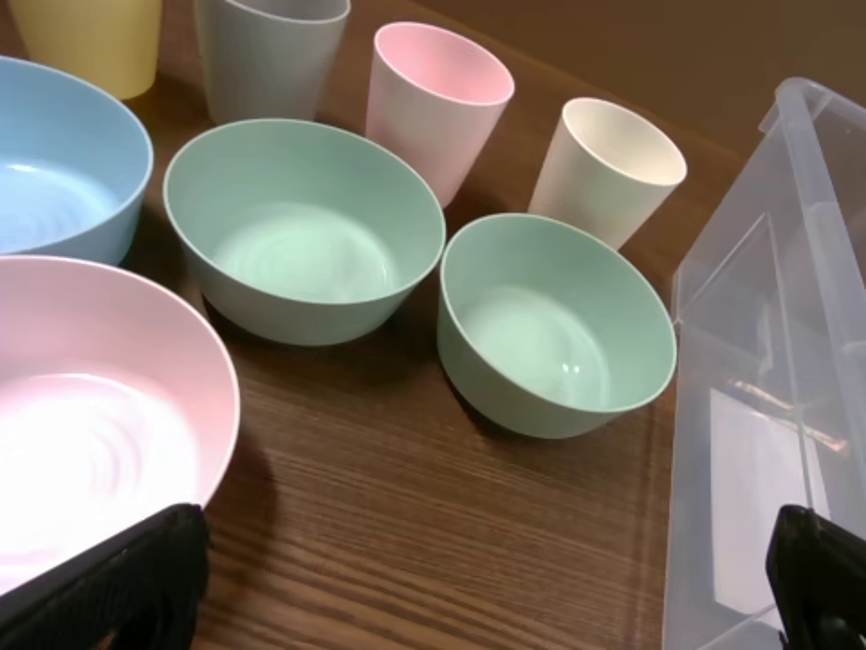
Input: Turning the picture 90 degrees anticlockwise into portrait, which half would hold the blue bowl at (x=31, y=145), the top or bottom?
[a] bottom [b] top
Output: [a]
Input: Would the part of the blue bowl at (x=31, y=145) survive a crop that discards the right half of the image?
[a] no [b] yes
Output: [b]
